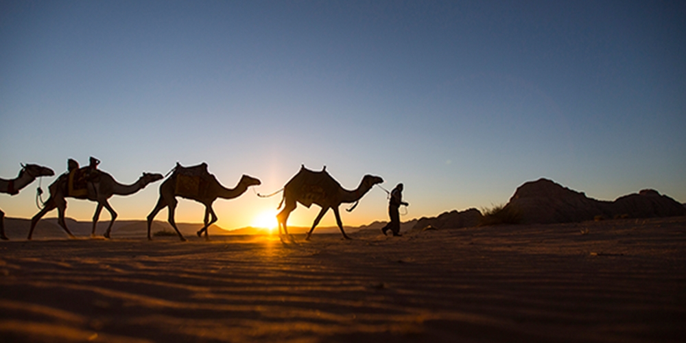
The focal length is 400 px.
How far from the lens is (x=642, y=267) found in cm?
360

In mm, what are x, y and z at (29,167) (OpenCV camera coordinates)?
(-9555, -136, 12031)

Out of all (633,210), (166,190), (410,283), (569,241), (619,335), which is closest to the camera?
(619,335)

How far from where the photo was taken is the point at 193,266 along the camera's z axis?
3.82 m

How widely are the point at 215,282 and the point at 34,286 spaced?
114 cm

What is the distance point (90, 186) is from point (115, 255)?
8.69 meters

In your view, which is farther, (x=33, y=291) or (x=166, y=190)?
(x=166, y=190)

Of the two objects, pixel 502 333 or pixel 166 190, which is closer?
pixel 502 333

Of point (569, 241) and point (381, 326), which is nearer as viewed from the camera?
point (381, 326)

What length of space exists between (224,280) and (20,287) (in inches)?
50.5

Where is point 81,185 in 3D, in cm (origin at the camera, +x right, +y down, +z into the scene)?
(-818, 44, 1238)

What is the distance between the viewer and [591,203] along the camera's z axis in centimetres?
2164

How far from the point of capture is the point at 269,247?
6.73m

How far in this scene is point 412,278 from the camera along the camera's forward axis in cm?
325

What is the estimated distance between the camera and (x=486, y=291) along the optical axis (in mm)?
2758

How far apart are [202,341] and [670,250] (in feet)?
18.4

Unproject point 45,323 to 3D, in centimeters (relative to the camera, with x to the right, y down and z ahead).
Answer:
(-150, 76, 199)

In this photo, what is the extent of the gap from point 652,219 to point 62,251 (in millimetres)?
14634

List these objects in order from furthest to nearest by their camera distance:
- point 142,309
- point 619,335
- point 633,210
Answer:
1. point 633,210
2. point 142,309
3. point 619,335

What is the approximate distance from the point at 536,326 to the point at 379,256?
9.62ft

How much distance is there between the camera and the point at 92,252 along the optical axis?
5961 millimetres

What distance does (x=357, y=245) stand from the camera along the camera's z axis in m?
7.47

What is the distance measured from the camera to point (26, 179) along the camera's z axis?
1198 cm
